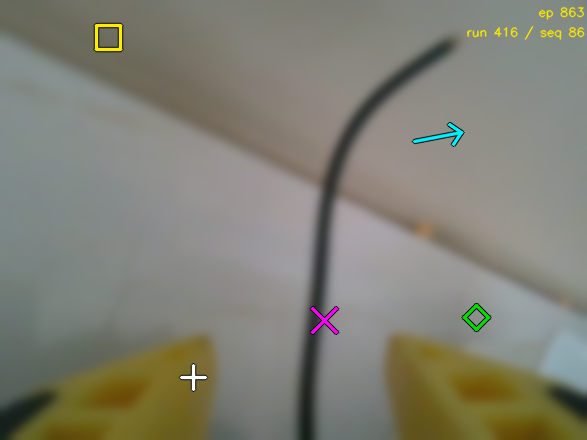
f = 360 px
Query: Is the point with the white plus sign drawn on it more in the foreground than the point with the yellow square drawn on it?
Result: Yes.
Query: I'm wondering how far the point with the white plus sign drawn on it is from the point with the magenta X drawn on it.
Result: 4.1 inches.
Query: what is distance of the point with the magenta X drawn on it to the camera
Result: 6.8 inches.
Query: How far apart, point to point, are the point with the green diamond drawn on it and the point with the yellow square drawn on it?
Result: 11.4 inches.
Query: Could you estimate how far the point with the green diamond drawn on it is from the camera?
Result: 10.8 inches.
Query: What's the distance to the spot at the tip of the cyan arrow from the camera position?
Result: 6.1 inches.
